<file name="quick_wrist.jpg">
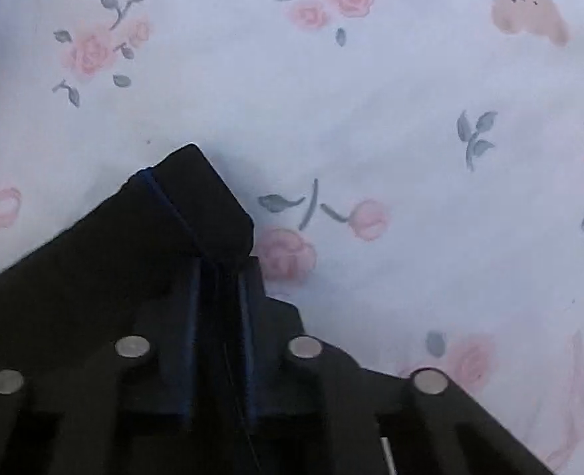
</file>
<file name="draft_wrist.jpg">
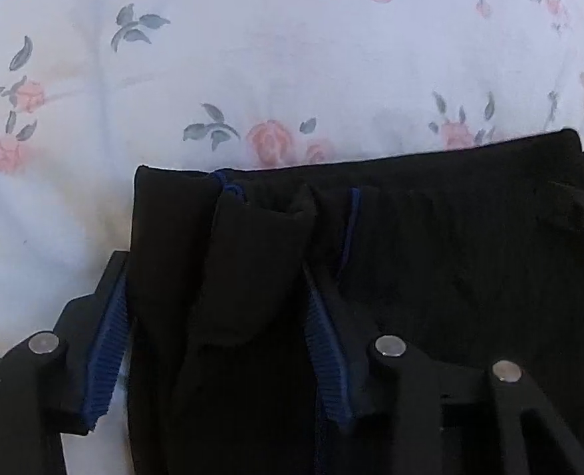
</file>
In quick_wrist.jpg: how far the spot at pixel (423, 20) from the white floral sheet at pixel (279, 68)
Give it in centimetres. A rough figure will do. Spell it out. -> Five centimetres
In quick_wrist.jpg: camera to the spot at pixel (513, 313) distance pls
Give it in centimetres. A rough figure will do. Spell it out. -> Ten centimetres
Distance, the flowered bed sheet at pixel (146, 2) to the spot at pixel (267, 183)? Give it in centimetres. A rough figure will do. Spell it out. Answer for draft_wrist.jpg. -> Eight centimetres
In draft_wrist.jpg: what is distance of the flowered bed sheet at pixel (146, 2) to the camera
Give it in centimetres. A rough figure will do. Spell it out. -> Twelve centimetres
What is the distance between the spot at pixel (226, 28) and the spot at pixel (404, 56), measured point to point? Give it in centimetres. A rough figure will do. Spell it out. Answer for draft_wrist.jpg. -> Eight centimetres
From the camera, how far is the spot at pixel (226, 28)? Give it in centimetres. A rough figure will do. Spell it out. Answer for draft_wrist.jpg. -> Thirteen centimetres
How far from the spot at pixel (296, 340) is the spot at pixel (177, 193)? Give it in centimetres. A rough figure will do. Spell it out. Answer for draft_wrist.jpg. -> Six centimetres
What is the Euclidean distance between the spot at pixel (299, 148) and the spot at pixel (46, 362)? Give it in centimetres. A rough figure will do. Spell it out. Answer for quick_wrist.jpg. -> Nine centimetres
